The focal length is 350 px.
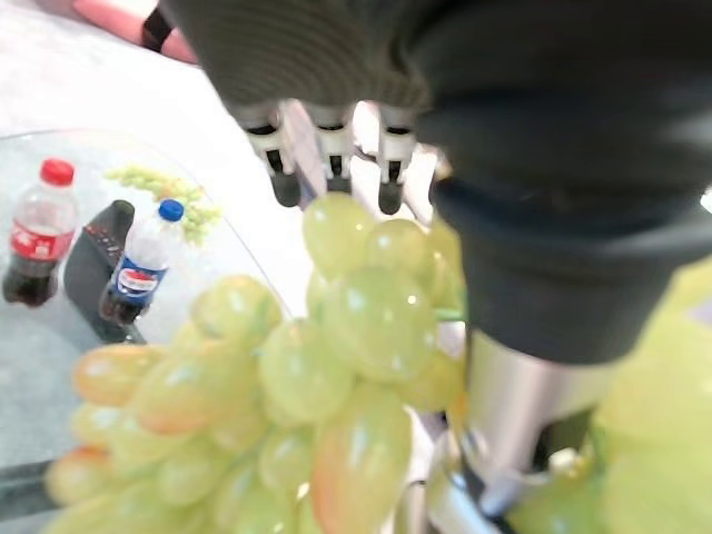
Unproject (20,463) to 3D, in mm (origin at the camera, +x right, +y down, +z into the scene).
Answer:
(-385, 194, 382)

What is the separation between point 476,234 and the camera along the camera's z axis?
6.3cm

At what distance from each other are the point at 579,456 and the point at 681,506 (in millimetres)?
20

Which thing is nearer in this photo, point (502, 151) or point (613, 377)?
point (502, 151)

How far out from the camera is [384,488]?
83 millimetres

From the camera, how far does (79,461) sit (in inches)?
3.94

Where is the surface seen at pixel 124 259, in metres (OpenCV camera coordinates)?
(-0.336, -0.042, 0.485)

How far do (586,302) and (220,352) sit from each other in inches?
3.35

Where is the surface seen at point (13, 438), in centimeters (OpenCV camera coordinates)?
(-40.1, 17.0, 39.2)

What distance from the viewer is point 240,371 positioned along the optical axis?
0.093m

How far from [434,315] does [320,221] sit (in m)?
0.048

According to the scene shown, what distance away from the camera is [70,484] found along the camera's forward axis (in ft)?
0.316

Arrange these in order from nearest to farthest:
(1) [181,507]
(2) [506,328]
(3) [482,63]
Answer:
(3) [482,63] < (2) [506,328] < (1) [181,507]

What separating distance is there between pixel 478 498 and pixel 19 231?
55.3 centimetres

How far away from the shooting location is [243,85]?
3.08 inches

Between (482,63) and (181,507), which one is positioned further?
(181,507)

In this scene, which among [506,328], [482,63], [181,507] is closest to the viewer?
[482,63]

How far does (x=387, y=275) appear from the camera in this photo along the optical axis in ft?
0.301

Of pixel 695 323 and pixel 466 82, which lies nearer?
pixel 466 82

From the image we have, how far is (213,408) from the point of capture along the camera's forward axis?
0.090 m

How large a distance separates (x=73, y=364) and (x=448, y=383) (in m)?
0.575

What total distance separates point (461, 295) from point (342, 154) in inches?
3.22

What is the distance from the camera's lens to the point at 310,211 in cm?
11.8
